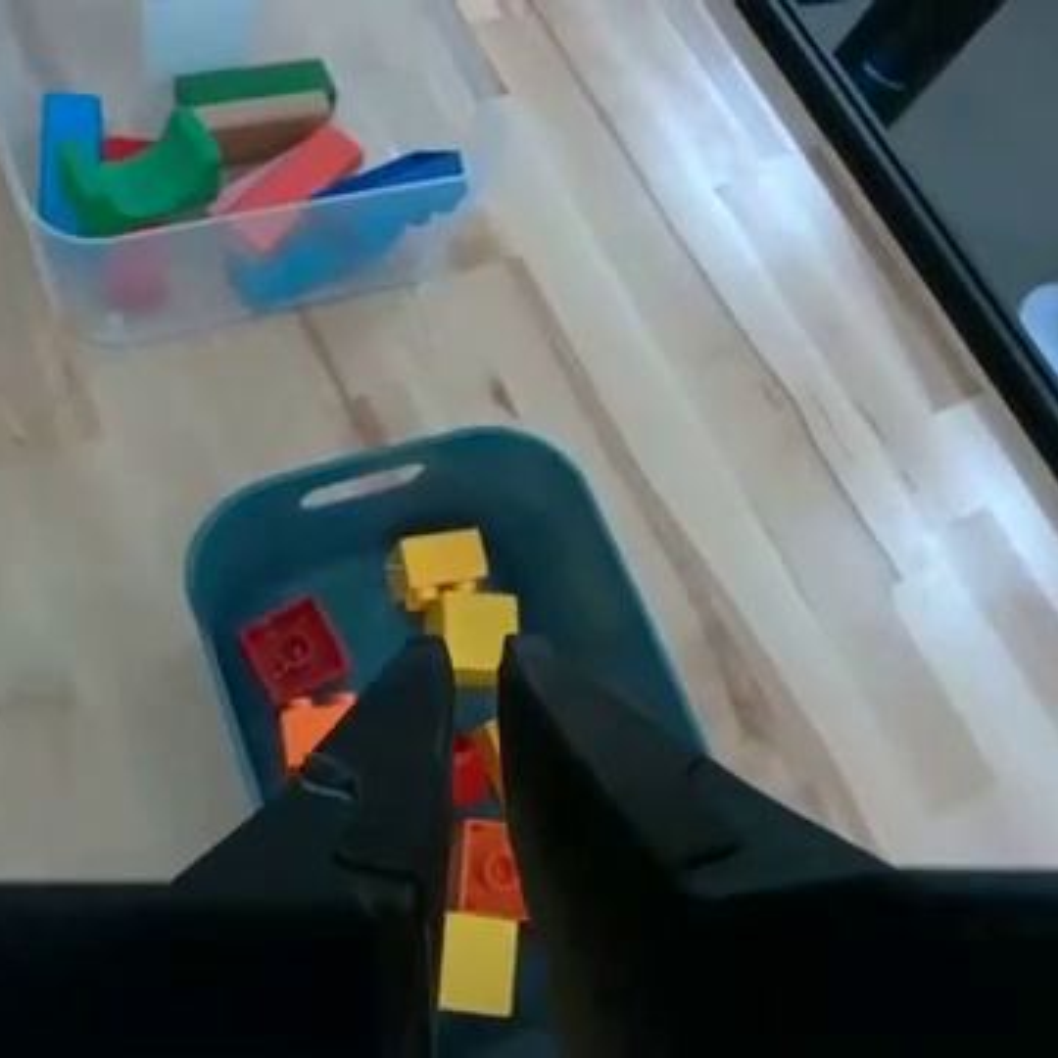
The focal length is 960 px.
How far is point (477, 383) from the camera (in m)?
0.443
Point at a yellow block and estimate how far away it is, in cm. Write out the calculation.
Position in the image: (474, 615)
Edges: (471, 592), (471, 686)
Apparent span = 686 - 592 = 94 px
Actual span ≈ 3.5 cm
Distance from the camera = focal length * actual span / apparent span = 960 * 3.5 / 94 = 35.7 cm
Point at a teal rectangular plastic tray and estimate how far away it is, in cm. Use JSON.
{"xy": [298, 539], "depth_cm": 35.1}
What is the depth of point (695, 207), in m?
0.517
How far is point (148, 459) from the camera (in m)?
0.392
